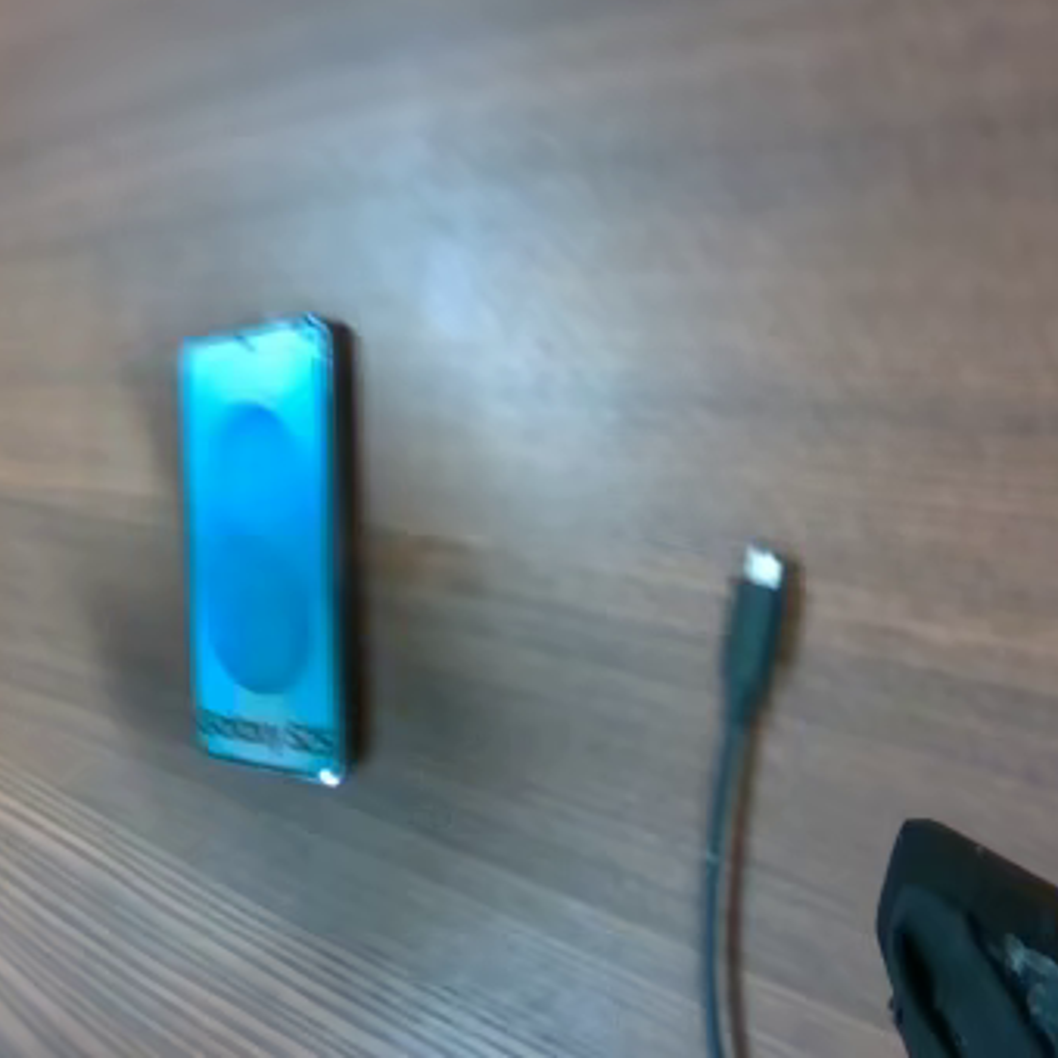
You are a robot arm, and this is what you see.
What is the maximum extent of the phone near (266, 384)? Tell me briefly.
Probably 14.2 centimetres.
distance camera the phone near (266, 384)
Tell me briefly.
Depth: 32.7 centimetres.
